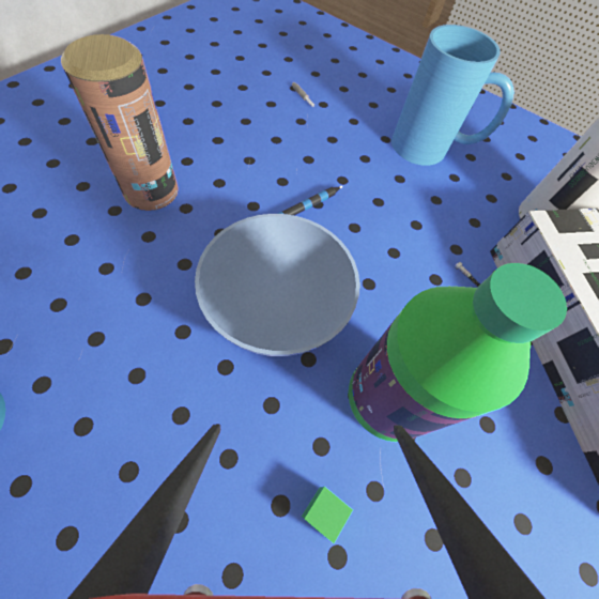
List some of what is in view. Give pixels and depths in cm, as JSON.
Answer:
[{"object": "can", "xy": [122, 117], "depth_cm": 26.3}, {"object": "bolt", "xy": [466, 274], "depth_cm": 34.5}, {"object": "bottle", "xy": [455, 353], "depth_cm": 15.8}, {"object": "bowl", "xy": [277, 285], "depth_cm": 32.2}, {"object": "mug", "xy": [448, 94], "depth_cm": 34.9}, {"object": "cube", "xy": [327, 513], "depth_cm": 22.5}]

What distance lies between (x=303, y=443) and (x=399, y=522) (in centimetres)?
8.4

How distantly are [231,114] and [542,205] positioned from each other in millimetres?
362

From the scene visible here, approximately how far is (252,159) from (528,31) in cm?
135.5

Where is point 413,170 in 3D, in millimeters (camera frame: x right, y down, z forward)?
(134, -151, 417)

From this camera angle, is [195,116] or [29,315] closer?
[29,315]

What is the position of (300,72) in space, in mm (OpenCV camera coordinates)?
(1, -314, 490)

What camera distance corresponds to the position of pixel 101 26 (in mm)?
539

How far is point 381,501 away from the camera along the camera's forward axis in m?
0.251

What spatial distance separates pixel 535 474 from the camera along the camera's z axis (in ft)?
0.882

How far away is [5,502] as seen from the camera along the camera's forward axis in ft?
0.756

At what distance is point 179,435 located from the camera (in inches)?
10.18

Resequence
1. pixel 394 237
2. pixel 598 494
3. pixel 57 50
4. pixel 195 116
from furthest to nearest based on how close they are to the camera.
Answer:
pixel 57 50 > pixel 195 116 > pixel 394 237 > pixel 598 494

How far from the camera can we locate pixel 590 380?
0.268 m

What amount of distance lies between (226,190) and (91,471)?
0.901 feet

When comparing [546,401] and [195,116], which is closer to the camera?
[546,401]

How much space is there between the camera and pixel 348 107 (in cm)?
46.3

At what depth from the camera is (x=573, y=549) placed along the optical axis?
0.812 ft
